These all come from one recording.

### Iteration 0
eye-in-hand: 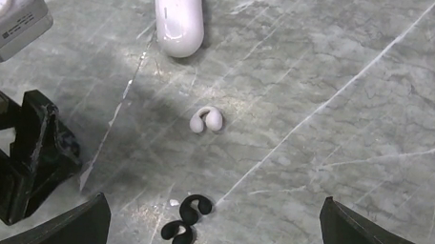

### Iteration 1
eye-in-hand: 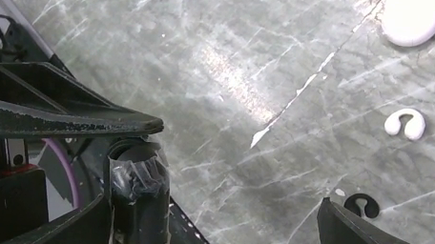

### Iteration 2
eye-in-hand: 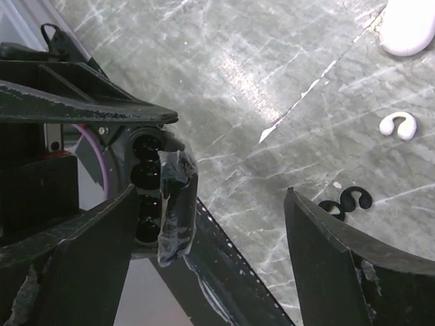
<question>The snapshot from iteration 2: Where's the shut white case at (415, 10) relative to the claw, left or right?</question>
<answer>Right, judging by the image.</answer>
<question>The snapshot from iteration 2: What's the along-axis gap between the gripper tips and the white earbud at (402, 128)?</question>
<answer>Approximately 11.1cm.</answer>
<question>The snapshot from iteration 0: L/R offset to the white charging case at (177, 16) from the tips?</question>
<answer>Around 3.6cm left.</answer>
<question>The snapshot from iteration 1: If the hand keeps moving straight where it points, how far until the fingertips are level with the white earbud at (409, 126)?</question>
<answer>Around 11.6cm to go.</answer>
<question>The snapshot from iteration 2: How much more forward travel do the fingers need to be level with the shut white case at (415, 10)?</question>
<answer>About 16.9cm, forward only.</answer>
